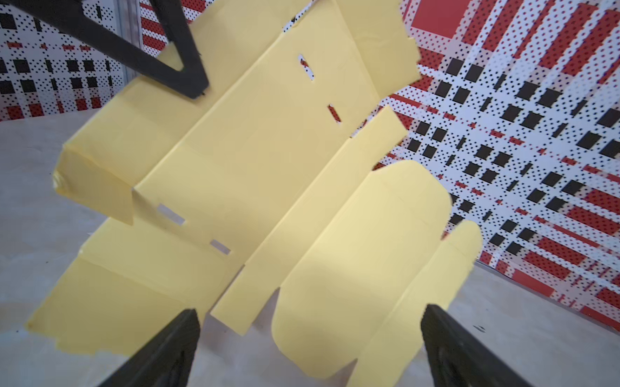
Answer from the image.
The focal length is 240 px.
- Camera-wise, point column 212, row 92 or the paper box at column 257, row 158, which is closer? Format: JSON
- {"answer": "point column 212, row 92"}
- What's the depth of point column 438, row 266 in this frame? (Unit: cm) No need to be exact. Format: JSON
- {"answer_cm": 23}
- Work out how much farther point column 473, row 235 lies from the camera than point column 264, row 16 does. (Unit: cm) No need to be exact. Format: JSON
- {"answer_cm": 8}
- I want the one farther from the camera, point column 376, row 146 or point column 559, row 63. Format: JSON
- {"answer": "point column 559, row 63"}
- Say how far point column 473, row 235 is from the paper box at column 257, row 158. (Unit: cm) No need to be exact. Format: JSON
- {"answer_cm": 22}
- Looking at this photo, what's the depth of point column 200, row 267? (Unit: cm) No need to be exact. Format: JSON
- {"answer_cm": 18}
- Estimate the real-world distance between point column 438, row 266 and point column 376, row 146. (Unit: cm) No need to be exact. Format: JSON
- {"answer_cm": 13}
